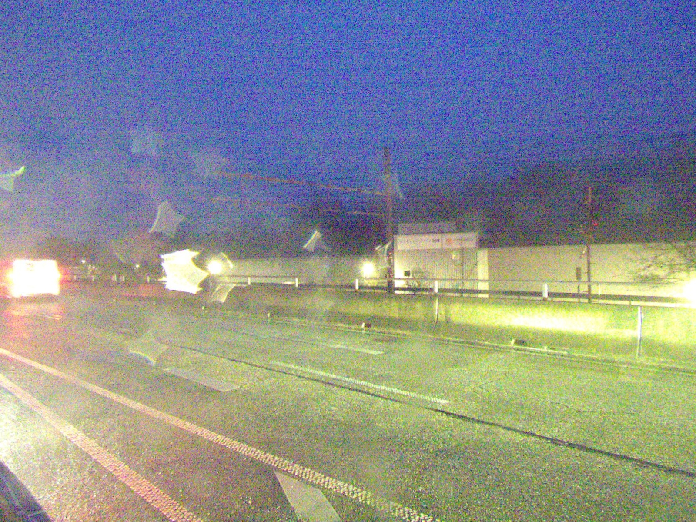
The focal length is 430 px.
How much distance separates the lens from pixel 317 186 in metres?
24.9

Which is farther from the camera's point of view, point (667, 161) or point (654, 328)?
point (667, 161)

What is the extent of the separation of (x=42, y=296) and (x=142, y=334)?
1237 centimetres

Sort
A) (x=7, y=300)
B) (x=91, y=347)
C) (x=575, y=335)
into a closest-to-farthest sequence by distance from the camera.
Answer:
1. (x=575, y=335)
2. (x=91, y=347)
3. (x=7, y=300)

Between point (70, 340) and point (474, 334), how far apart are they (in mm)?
8207

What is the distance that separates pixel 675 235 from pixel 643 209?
2515mm

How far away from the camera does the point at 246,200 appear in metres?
21.0

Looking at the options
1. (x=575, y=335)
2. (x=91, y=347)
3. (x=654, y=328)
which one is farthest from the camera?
(x=91, y=347)

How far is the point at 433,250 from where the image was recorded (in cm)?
5056

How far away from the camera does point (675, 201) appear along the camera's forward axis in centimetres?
2330

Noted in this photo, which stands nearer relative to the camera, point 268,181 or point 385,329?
point 385,329

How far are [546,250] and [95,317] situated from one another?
39.7m

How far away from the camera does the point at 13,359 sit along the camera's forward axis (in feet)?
23.2

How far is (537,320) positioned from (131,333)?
28.6ft

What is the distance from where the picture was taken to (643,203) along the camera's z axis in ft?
82.9

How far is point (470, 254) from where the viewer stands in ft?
164

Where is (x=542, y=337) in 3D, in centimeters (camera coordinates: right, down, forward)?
(334, 127, 747)

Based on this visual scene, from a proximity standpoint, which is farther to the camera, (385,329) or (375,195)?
(375,195)

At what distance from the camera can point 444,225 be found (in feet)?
244

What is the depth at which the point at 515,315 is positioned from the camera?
7885 mm

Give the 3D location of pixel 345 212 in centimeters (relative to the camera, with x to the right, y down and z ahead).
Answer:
(-15, -289, 2665)

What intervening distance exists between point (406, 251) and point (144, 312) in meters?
39.0

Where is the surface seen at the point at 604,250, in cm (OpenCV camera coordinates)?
(2447, -99, 4155)
